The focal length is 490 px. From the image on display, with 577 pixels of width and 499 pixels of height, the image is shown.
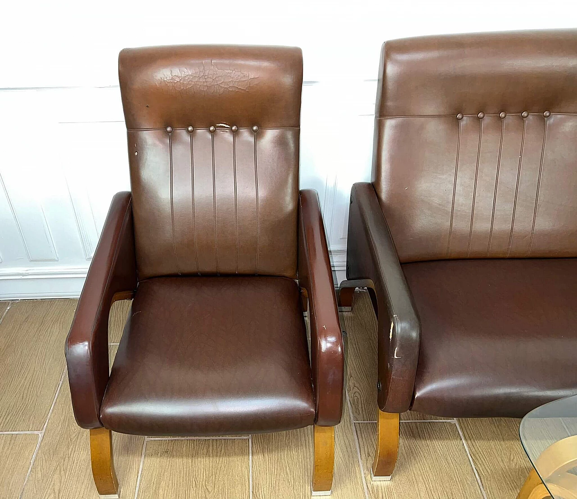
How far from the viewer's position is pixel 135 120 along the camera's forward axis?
4.19ft

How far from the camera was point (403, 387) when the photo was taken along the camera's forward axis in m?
1.09

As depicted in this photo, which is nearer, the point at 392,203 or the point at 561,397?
the point at 561,397

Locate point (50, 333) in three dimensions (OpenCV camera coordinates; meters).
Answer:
(-0.85, 0.30, 1.76)

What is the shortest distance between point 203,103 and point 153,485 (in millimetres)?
1016

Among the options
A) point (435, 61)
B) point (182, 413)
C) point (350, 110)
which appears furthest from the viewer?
point (350, 110)

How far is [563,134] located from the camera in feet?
4.46

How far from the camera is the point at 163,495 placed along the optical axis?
1289mm

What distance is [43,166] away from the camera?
1593 millimetres

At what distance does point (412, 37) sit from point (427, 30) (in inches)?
8.8

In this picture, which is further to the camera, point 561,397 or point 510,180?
point 510,180

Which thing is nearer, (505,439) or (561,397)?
(561,397)

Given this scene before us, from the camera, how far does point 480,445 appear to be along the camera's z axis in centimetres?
141

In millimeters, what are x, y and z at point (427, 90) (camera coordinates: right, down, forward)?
(367, -421, 1296)

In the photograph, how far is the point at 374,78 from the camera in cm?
147

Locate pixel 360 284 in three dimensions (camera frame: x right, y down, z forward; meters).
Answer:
(0.21, 0.10, 1.45)

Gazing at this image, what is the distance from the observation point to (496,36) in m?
1.27

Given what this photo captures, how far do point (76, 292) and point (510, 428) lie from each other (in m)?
1.59

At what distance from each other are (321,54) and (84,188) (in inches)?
34.9

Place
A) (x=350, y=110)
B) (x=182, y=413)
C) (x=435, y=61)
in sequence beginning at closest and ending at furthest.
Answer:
(x=182, y=413) → (x=435, y=61) → (x=350, y=110)

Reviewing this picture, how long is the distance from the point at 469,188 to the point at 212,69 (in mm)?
776

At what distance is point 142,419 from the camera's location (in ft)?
3.50

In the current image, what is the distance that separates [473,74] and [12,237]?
62.6 inches
